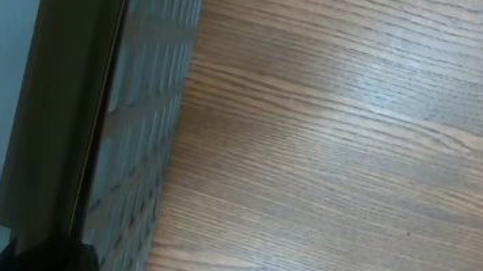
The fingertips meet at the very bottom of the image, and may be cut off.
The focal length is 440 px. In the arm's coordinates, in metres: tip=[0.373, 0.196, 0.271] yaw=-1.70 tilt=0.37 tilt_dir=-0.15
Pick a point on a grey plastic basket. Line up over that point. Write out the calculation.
Grey plastic basket: at (15, 8)
Spot straight below the gripper: (292, 116)
Gap right in the image ≈ -0.224 m
Gap up in the image ≈ 0.088 m
Image right, in the arm's axes = (cos(yaw), sin(yaw)) = (cos(-1.70), sin(-1.70)) = (-0.129, -0.992)
Image up, in the arm's axes = (-sin(yaw), cos(yaw)) = (0.992, -0.129)
Move = gap right × image right + gap up × image up = -0.224 × (-0.129, -0.992) + 0.088 × (0.992, -0.129) = (0.116, 0.211) m
Target = tip + move = (0.373, 0.196) + (0.116, 0.211) = (0.489, 0.407) m
Length of the move = √(0.116² + 0.211²) = 0.241 m
Already lined up (within 0.02 m)? 0.241 ≥ 0.02, so no
